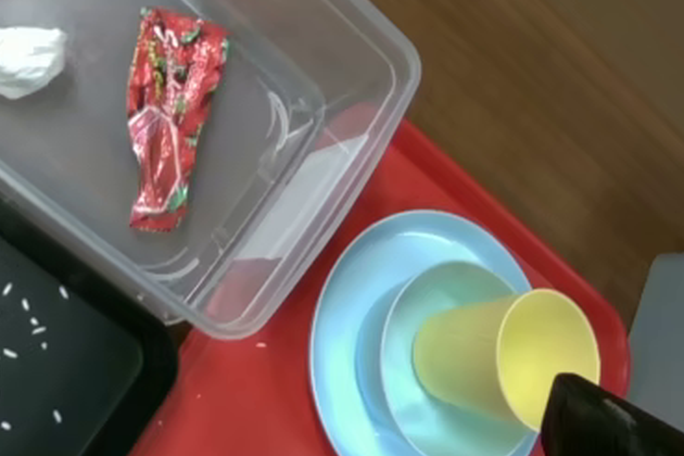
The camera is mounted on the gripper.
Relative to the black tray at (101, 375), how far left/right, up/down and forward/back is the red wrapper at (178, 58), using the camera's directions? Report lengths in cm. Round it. 4 to the right, 18 up, 4 forward
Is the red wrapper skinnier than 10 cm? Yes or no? yes
